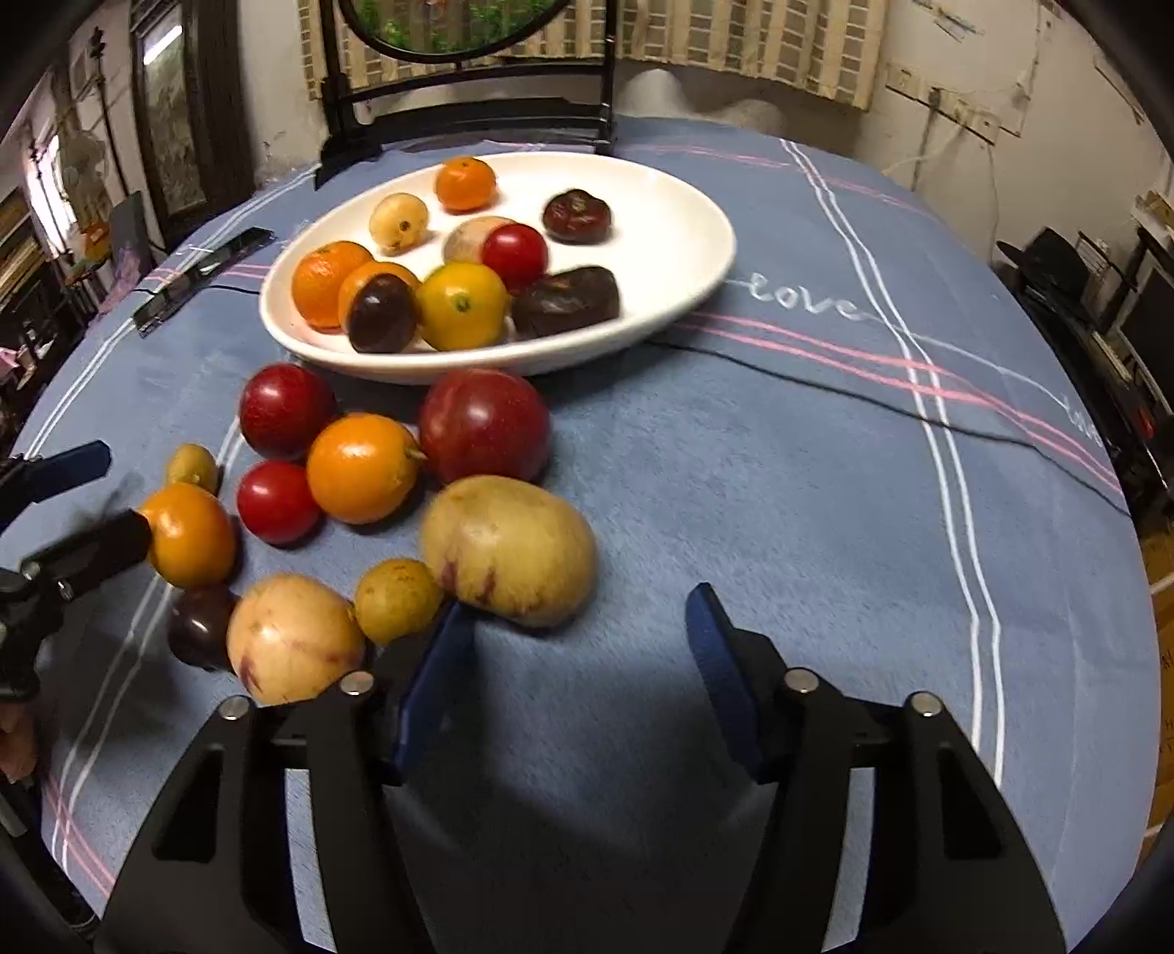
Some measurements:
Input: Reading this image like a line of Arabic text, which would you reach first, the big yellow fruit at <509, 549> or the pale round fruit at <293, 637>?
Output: the big yellow fruit
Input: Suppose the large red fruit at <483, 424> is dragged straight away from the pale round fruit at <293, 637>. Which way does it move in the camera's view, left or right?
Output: right
